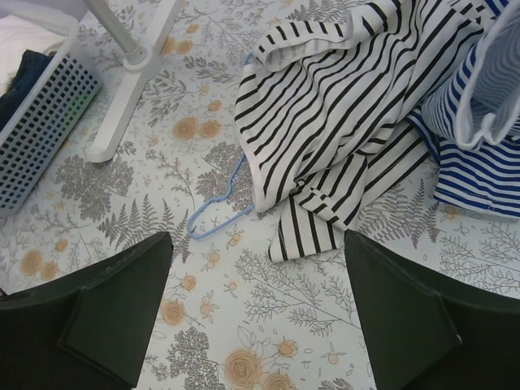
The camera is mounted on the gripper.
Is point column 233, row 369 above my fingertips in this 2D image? no
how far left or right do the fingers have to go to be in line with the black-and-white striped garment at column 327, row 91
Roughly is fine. right 8 cm
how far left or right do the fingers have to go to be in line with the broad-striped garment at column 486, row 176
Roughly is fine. right 23 cm
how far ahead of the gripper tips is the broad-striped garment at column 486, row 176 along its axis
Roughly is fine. 14 cm
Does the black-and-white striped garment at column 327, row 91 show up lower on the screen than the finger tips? no
